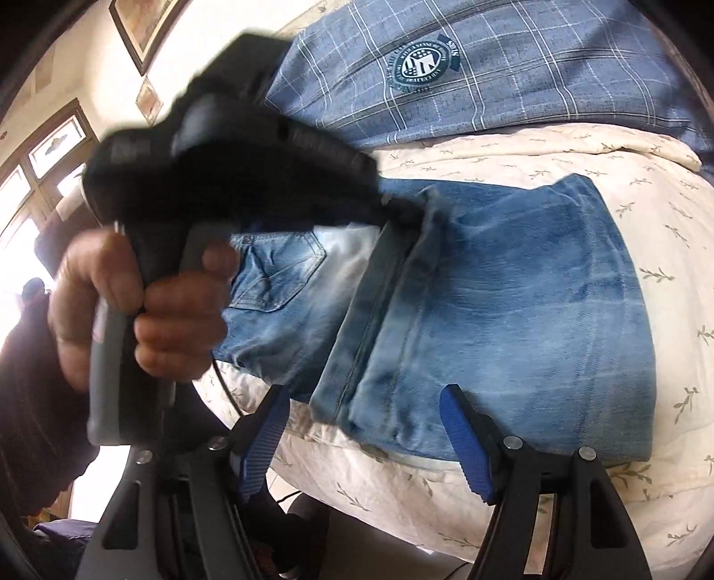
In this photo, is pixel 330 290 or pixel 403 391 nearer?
pixel 403 391

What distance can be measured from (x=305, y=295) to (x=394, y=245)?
0.08m

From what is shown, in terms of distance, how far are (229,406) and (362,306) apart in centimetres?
16.1

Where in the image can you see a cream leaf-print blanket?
[580, 147]

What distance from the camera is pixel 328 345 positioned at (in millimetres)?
170

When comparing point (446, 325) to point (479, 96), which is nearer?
point (446, 325)

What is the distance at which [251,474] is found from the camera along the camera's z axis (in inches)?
2.60

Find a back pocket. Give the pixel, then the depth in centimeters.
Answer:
(277, 272), 24.4 centimeters

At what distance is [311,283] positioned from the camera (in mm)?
215

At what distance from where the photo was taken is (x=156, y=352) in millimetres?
85

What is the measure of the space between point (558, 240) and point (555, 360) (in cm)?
7.4

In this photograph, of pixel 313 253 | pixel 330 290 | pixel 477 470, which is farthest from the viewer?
pixel 313 253

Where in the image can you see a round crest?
[424, 62]

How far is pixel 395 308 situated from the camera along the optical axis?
0.523ft

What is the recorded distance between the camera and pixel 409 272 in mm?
163

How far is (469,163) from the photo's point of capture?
0.29 m

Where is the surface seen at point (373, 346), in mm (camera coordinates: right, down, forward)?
(7, 18, 153)

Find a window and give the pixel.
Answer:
(26, 200)

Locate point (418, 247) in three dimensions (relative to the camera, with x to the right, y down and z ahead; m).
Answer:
(0.035, -0.042, 0.167)

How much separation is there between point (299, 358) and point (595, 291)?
0.582ft

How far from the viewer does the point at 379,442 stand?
12.9 centimetres
